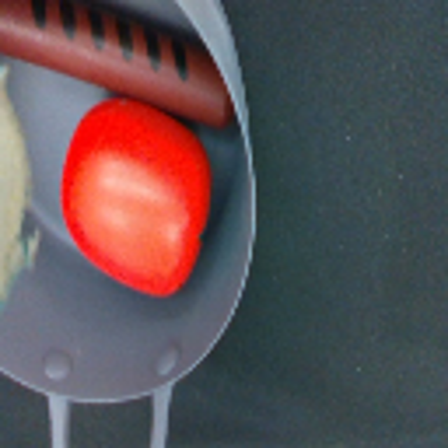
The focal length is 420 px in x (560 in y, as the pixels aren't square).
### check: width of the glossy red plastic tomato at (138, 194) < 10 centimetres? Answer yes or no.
yes

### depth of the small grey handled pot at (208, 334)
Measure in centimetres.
16.8

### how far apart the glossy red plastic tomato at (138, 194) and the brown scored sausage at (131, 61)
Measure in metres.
0.041

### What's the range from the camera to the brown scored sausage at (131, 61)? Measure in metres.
0.169

